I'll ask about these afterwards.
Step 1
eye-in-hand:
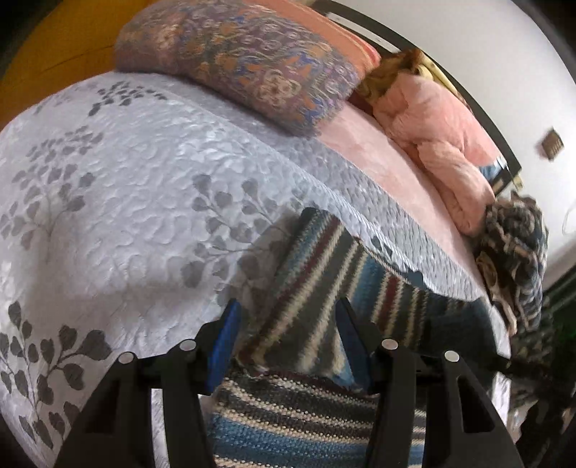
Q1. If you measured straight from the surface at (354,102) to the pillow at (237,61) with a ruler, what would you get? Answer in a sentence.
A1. The distance is about 78.0 cm.

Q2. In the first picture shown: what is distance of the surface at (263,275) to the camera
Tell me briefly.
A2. About 20.7 cm.

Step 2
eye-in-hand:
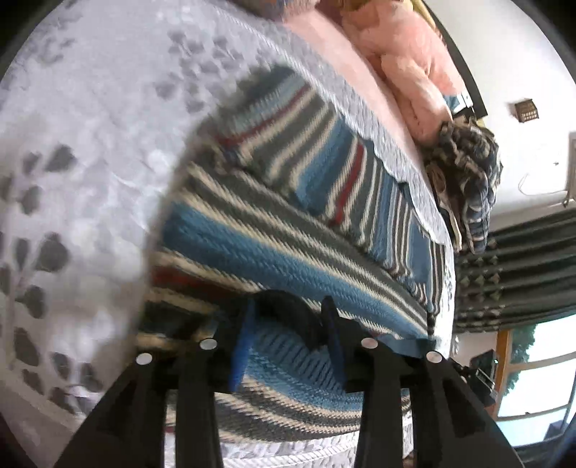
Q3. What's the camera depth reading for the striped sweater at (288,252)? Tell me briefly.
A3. 17.8 cm from the camera.

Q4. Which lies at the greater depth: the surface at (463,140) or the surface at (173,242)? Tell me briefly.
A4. Probably the surface at (463,140).

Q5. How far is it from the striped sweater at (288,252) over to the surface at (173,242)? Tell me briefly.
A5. Just about 9.1 cm.

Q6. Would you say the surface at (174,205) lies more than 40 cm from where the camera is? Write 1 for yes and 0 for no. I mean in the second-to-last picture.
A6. 0

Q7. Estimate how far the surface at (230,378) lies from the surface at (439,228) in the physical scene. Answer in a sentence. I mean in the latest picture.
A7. I get 73.9 cm.

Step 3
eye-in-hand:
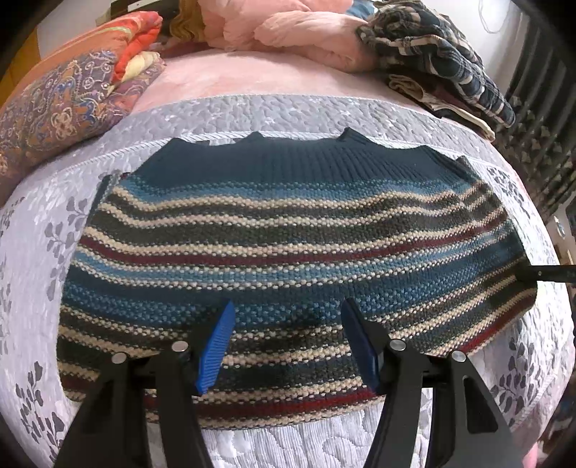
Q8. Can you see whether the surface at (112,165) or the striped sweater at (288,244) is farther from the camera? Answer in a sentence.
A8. The surface at (112,165) is further away.

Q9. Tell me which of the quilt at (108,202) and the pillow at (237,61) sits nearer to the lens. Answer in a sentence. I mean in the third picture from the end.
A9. The closer one is the quilt.

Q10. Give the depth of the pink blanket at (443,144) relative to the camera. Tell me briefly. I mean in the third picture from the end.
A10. Close to 58.5 cm.

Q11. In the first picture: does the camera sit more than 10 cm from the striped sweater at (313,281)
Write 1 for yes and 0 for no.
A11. 1

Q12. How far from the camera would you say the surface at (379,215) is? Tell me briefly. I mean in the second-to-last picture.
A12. Roughly 26.5 cm from the viewpoint.

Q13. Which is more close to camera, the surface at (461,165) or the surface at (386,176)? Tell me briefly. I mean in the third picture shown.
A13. Should be the surface at (386,176).

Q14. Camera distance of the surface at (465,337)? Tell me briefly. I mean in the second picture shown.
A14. Estimated at 160.7 cm.

